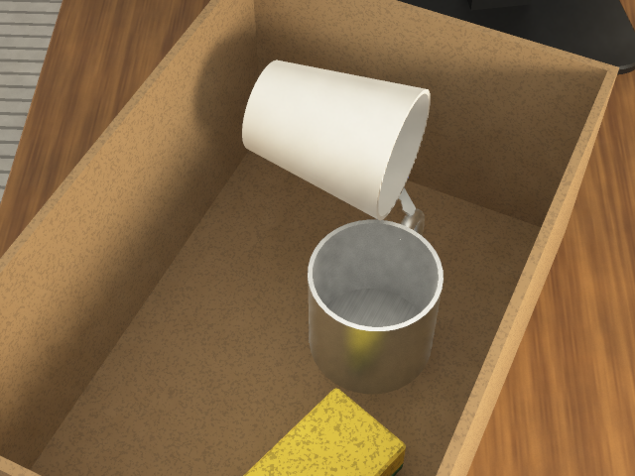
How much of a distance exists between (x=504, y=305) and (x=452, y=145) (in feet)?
0.402

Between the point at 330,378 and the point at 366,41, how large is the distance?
0.233 meters

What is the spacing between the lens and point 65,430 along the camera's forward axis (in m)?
0.644

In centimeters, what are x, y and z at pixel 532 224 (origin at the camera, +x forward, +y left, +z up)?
(74.3, -16.3, 1.0)

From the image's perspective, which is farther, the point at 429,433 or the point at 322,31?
the point at 322,31

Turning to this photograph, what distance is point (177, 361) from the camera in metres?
0.674

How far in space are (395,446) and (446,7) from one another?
442 millimetres

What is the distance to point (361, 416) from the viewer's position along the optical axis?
0.614 meters

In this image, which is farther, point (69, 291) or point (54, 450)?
point (54, 450)

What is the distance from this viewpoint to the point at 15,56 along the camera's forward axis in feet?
6.012

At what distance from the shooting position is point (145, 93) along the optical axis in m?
0.595

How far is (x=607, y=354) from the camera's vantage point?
679 millimetres

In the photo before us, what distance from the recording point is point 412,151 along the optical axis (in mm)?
668

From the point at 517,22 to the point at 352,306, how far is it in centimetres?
33.3

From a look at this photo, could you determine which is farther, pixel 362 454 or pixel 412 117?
pixel 412 117

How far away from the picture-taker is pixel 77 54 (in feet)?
2.826

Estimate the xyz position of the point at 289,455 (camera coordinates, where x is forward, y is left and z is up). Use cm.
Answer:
(59.9, 1.7, -13.3)
